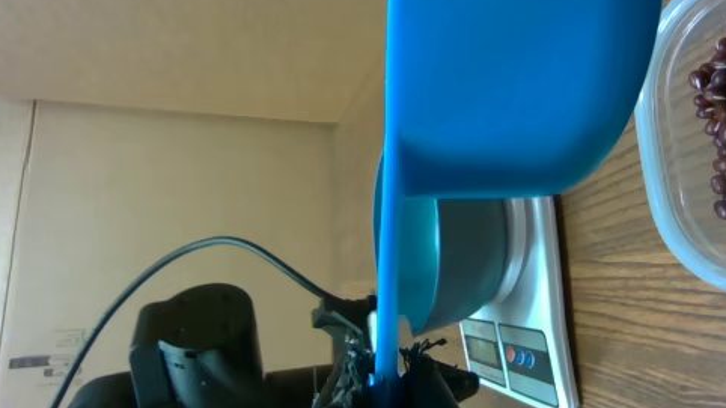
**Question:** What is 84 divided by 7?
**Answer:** 84 divided by 7 is 12.

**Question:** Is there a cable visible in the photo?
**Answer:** Yes, a dark cable curves across the left side of the view.

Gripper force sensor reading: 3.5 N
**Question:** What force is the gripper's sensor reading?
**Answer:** 3.5 N

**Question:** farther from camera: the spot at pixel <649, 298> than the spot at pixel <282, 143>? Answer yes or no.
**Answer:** no

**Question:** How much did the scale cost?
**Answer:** Can't tell from the photo.

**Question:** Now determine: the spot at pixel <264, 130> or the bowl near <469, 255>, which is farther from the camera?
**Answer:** the spot at pixel <264, 130>

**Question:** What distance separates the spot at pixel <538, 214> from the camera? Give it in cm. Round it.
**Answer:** 34 centimetres

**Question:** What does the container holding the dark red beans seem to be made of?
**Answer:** It seems to be made of clear plastic.

